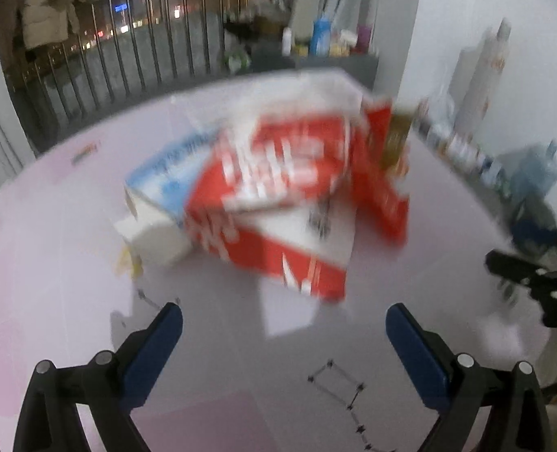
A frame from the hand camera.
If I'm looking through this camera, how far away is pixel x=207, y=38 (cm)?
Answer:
It's 166.5 centimetres away.
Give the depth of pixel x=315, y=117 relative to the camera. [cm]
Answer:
I'd say 14.7 centimetres.
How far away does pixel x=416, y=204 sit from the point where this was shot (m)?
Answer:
About 0.220 metres.
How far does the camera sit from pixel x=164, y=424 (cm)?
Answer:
The depth is 10.7 centimetres.
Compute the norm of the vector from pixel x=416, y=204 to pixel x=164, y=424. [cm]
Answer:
About 27.9 centimetres apart.
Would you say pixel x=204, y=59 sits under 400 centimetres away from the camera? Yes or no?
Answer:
Yes
